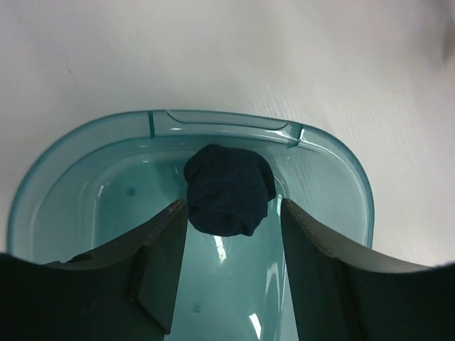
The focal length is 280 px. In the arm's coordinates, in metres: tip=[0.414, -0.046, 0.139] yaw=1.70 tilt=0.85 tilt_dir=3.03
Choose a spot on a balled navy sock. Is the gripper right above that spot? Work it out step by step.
Balled navy sock: pixel (229, 188)
Where the gripper would land: (209, 189)
Error right in the image ≈ 0.016 m
Error up in the image ≈ 0.001 m
Image right, in the arm's axes = (cos(yaw), sin(yaw)) = (cos(1.70), sin(1.70)) = (-0.129, 0.992)
Image up, in the arm's axes = (-sin(yaw), cos(yaw)) = (-0.992, -0.129)
Move = error right × image right + error up × image up = 0.016 × (-0.129, 0.992) + 0.001 × (-0.992, -0.129) = (-0.003, 0.016) m
Goal = tip + move = (0.414, -0.046) + (-0.003, 0.016) = (0.411, -0.030) m
Distance to move = √((-0.003)² + 0.016²) = 0.016 m
Lined up (within 0.02 m)? 0.016 < 0.02, so yes
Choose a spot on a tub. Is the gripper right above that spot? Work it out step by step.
Tub: pixel (334, 153)
Where the gripper would land: (209, 189)
Error right in the image ≈ 0.087 m
Error up in the image ≈ 0.029 m
Image right, in the arm's axes = (cos(yaw), sin(yaw)) = (cos(1.70), sin(1.70)) = (-0.129, 0.992)
Image up, in the arm's axes = (-sin(yaw), cos(yaw)) = (-0.992, -0.129)
Move = error right × image right + error up × image up = 0.087 × (-0.129, 0.992) + 0.029 × (-0.992, -0.129) = (-0.040, 0.083) m
Goal = tip + move = (0.414, -0.046) + (-0.040, 0.083) = (0.374, 0.037) m
Distance to move = √((-0.040)² + 0.083²) = 0.092 m
Lined up (within 0.02 m)? 0.092 ≥ 0.02, so no
